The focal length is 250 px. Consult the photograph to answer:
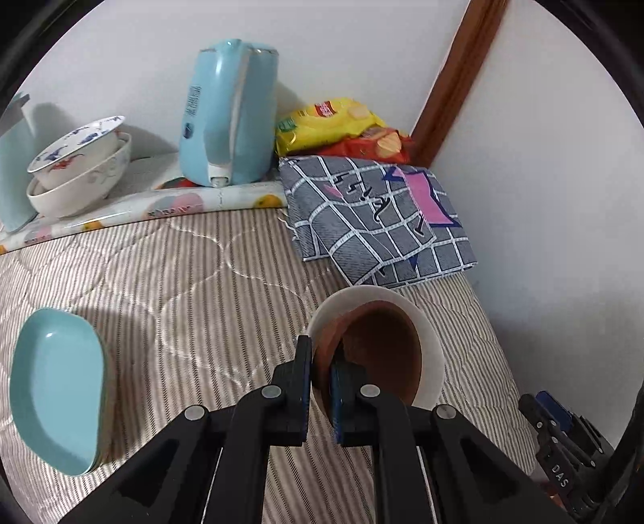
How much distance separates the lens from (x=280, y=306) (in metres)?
0.24

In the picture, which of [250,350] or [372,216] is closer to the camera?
[250,350]

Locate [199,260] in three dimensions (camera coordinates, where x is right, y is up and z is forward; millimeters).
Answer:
(-129, 21, 247)

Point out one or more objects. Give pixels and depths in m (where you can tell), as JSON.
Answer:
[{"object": "brown bowl", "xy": [382, 346], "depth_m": 0.133}, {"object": "light blue plate", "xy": [56, 396]}, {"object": "folded grey checked cloth", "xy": [378, 217], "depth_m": 0.302}, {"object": "white bowl", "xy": [430, 339], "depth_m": 0.198}, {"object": "blue kettle", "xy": [227, 117], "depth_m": 0.191}]

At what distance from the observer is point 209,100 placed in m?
0.17

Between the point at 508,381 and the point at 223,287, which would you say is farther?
the point at 508,381

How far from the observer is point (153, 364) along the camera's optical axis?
0.17 metres

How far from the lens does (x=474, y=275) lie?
0.46 m

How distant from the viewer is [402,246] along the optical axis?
299 millimetres

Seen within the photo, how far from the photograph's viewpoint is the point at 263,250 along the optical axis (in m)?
0.28

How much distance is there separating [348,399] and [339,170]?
28.0 cm

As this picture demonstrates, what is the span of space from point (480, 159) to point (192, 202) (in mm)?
524

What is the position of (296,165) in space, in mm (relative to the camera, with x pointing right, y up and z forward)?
(-25, 137, 272)

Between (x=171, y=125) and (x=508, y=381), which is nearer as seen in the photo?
(x=508, y=381)

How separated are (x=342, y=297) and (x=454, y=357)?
17.9 centimetres

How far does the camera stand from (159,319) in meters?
0.20

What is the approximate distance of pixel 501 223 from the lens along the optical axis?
374 millimetres

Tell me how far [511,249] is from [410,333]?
40.3 cm
